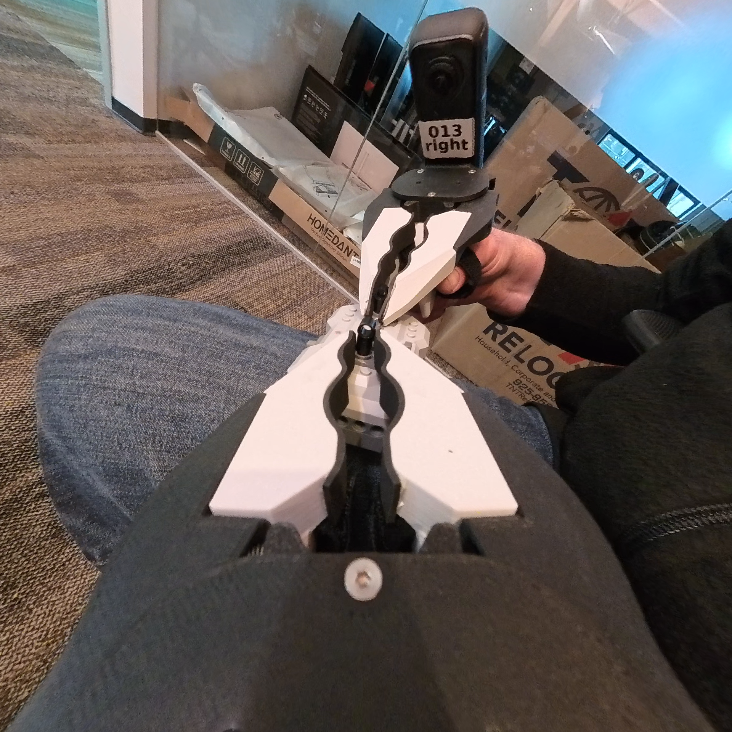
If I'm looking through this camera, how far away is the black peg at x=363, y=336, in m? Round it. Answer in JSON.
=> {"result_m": 0.14}
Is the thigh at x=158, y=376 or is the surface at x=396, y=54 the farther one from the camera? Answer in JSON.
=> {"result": "surface at x=396, y=54"}
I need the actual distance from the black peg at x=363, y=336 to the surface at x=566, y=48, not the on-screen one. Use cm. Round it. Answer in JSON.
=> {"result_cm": 232}
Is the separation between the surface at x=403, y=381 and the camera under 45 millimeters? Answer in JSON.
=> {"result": false}
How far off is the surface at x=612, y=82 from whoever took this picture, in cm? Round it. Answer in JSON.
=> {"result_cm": 153}
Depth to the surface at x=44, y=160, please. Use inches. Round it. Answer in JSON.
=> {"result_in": 41}
